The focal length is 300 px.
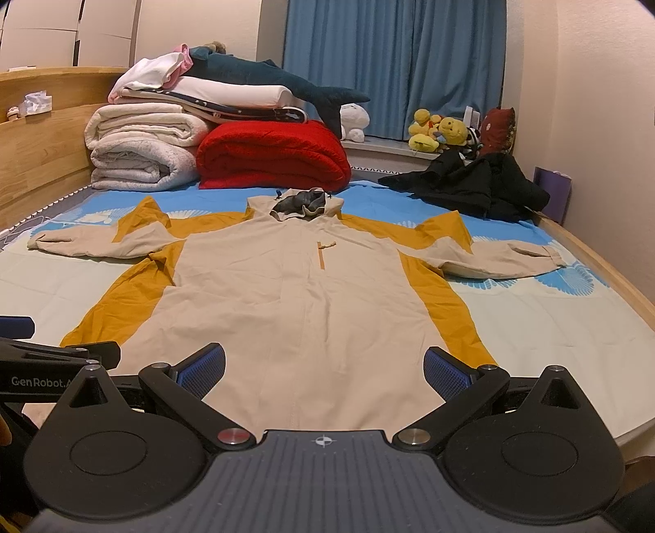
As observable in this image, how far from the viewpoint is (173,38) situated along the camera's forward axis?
3.861 feet

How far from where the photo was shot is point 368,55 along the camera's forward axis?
5.711 feet

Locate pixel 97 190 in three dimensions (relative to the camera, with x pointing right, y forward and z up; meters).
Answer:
(-1.025, 1.056, 0.378)

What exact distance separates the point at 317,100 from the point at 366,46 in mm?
1134

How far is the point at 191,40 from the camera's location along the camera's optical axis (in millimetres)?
1191

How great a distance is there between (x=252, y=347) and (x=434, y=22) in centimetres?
241.6

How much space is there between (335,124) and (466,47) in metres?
1.510

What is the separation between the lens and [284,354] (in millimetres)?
377

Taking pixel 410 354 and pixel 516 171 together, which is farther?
pixel 516 171

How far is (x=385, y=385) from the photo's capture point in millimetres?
344

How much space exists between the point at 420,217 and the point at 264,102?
2.318 ft

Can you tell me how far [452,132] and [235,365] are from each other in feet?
5.281

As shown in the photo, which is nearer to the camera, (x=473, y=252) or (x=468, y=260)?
(x=468, y=260)

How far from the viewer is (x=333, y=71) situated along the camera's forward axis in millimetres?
1818

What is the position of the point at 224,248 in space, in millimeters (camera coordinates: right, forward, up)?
(-206, 597, 54)

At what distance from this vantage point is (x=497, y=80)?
65.28 inches

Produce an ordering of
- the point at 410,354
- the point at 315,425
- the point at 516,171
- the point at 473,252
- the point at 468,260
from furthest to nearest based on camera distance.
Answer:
the point at 516,171 > the point at 473,252 > the point at 468,260 > the point at 410,354 > the point at 315,425

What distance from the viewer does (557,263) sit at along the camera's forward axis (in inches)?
26.95

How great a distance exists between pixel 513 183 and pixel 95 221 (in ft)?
4.793

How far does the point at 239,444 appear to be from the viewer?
0.176ft

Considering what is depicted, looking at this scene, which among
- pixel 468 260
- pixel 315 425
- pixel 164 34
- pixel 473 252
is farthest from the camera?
pixel 164 34

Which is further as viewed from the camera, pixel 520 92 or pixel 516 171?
pixel 520 92

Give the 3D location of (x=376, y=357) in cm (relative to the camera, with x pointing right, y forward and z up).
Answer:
(6.5, 38.2, -10.5)
